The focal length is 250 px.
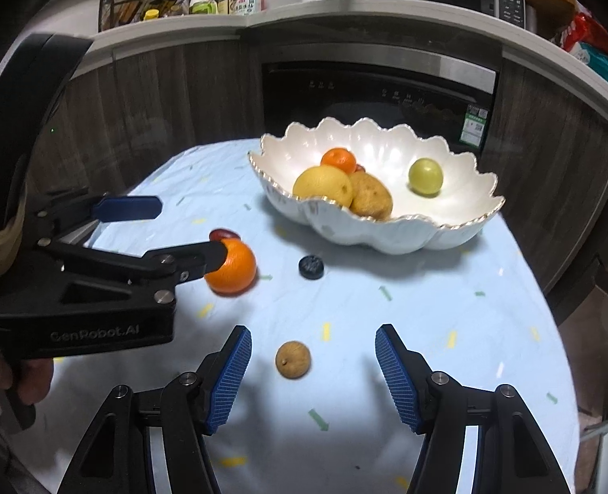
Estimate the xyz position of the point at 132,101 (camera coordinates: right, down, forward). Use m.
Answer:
(-0.375, -0.325, 0.378)

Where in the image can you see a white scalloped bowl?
[450,224]

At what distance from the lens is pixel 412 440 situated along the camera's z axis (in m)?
0.102

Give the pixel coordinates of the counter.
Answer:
(215, 24)

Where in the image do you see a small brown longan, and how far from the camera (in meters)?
(292,358), 0.135 meters

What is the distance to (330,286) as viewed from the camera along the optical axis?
19.9cm

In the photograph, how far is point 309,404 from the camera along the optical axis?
0.127m

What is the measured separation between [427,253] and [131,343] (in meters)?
0.241

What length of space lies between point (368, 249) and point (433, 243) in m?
0.066

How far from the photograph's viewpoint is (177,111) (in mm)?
487

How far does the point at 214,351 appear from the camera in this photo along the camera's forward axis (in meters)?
0.155

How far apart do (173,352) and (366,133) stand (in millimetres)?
381

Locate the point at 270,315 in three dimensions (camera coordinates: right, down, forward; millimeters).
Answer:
(-25, 50, 178)

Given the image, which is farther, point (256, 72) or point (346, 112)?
point (256, 72)

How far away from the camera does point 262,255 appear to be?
0.747ft

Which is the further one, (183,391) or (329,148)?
(329,148)

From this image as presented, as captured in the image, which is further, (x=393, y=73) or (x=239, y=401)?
(x=393, y=73)

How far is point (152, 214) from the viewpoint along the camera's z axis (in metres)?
0.167

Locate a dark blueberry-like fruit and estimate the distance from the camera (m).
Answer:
[311, 267], 0.203 m

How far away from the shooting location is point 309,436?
11.2 centimetres

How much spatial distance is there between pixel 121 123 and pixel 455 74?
0.689 meters
